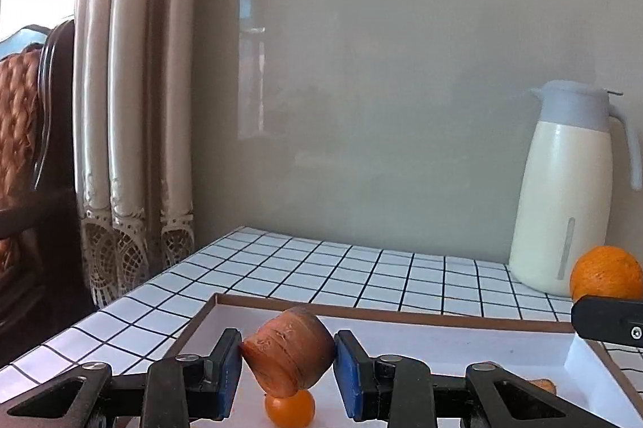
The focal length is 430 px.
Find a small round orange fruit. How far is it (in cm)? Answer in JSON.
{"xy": [289, 409], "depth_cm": 25.6}
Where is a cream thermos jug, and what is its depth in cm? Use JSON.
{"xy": [567, 193], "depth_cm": 43.6}
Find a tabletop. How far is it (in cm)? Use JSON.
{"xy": [403, 278], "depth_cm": 52.7}
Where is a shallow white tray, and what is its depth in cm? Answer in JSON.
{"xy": [590, 374], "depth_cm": 27.3}
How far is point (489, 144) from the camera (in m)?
0.563
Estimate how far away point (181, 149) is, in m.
0.668
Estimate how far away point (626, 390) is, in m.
0.222
